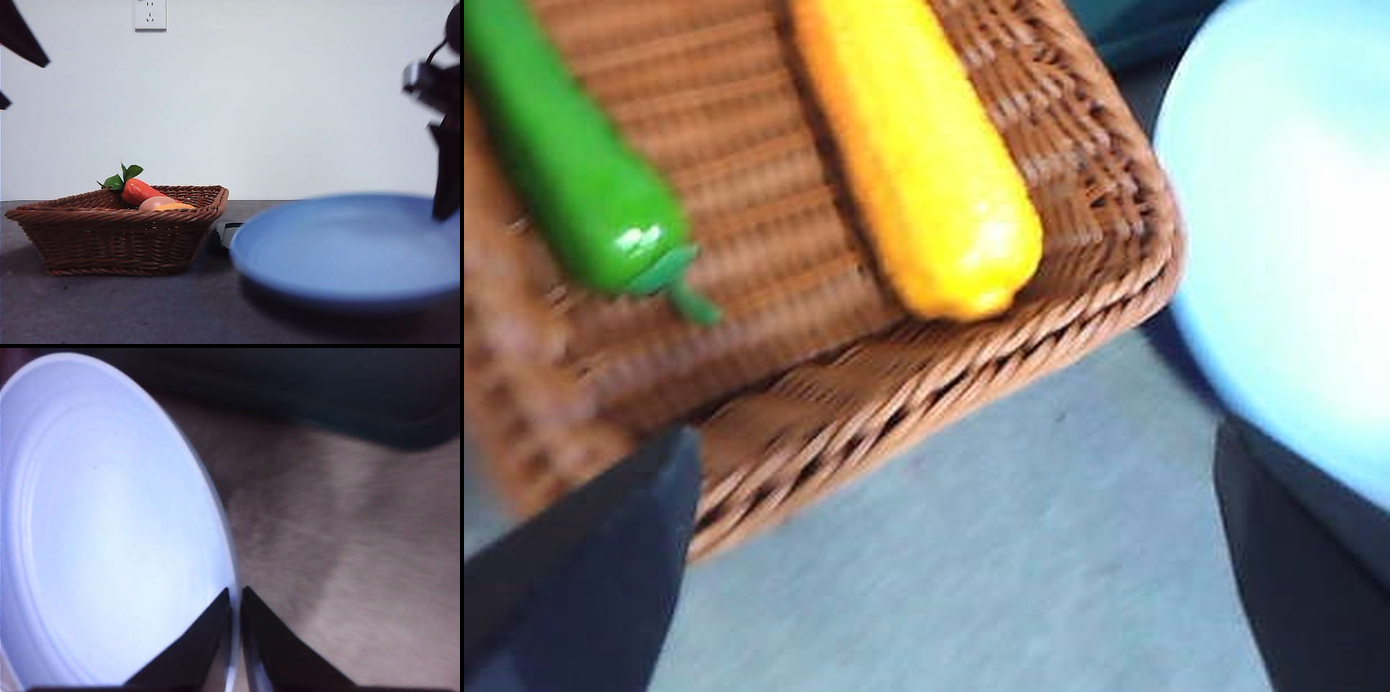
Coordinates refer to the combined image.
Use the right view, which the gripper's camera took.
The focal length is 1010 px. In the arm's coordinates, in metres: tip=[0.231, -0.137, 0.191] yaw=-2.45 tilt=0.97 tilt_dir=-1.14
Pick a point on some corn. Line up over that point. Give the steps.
Corn: at (908, 114)
Where the gripper would land: (730, 665)
Gap right in the picture ≈ 0.025 m
Gap up in the picture ≈ 0.139 m
Picture right, in the arm's axes = (cos(yaw), sin(yaw)) = (cos(-2.45), sin(-2.45)) = (-0.770, -0.638)
Picture up, in the arm's axes = (-sin(yaw), cos(yaw)) = (0.638, -0.770)
Move = gap right × picture right + gap up × picture up = 0.025 × (-0.770, -0.638) + 0.139 × (0.638, -0.770) = (0.069, -0.123) m
Target = tip + move = (0.231, -0.137) + (0.069, -0.123) = (0.300, -0.260) m
Length of the move = √(0.069² + (-0.123)²) = 0.141 m
Already lined up (within 0.02 m)? 0.141 ≥ 0.02, so no
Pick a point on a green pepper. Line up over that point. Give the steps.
Green pepper: at (552, 114)
Where the gripper would land: (730, 665)
Gap right in the picture ≈ -0.069 m
Gap up in the picture ≈ 0.119 m
Picture right, in the arm's axes = (cos(yaw), sin(yaw)) = (cos(-2.45), sin(-2.45)) = (-0.770, -0.638)
Picture up, in the arm's axes = (-sin(yaw), cos(yaw)) = (0.638, -0.770)
Move = gap right × picture right + gap up × picture up = -0.069 × (-0.770, -0.638) + 0.119 × (0.638, -0.770) = (0.129, -0.048) m
Target = tip + move = (0.231, -0.137) + (0.129, -0.048) = (0.360, -0.185) m
Length of the move = √(0.129² + (-0.048)²) = 0.138 m
Already lined up (within 0.02 m)? 0.138 ≥ 0.02, so no
